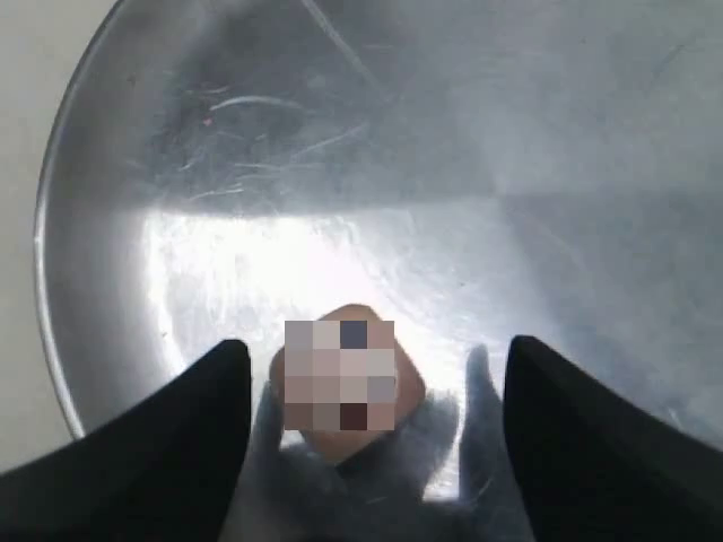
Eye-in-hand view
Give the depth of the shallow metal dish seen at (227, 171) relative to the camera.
About 16.5 cm.
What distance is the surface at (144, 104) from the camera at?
About 17.1 cm.
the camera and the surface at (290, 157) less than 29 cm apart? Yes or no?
Yes.
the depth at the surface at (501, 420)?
About 14.4 cm.
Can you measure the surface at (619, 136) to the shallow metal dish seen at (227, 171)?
About 11.7 cm.
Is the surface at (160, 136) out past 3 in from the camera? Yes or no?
Yes.
